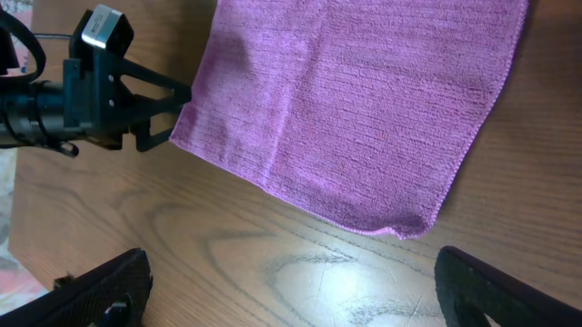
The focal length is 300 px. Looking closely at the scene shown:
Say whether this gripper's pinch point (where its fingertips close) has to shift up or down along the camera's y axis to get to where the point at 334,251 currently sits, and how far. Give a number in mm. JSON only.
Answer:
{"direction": "down", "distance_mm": 42}

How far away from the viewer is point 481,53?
199 millimetres

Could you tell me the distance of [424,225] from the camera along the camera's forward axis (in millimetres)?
214

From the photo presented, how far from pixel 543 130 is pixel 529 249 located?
74mm

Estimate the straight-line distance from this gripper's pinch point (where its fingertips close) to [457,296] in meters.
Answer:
0.05

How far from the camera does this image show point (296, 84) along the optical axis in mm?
279

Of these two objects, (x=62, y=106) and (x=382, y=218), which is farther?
(x=62, y=106)

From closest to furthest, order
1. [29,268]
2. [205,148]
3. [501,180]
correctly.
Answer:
1. [501,180]
2. [205,148]
3. [29,268]

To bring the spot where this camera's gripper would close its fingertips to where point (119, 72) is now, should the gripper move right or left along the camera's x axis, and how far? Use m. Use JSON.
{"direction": "left", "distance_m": 0.141}

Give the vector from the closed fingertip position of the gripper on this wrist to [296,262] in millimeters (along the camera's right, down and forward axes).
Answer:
(7, 59, 179)

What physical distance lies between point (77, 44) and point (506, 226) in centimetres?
37.1

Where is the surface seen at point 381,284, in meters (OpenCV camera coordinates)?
(0.073, 0.096, 0.231)

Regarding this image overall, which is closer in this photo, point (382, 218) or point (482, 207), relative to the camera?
point (482, 207)

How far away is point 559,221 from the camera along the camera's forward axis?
6.88 inches

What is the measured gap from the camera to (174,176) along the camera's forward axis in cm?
37.5

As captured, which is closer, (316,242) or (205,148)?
(316,242)

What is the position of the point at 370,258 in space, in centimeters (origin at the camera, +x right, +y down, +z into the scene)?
(6.6, 7.7, 23.6)

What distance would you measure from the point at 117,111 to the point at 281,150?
0.14 metres

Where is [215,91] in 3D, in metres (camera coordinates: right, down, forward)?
(-0.084, -0.082, 0.339)

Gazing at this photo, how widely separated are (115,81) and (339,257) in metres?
0.24

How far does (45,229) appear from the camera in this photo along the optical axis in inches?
23.71

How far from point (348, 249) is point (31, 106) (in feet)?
0.97

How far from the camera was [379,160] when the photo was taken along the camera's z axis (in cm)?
23.5

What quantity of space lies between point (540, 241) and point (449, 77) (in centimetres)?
12.0

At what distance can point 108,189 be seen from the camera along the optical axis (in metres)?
0.47

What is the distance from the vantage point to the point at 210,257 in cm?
33.4

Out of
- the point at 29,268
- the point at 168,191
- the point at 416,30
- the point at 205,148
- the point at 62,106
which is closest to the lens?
the point at 416,30
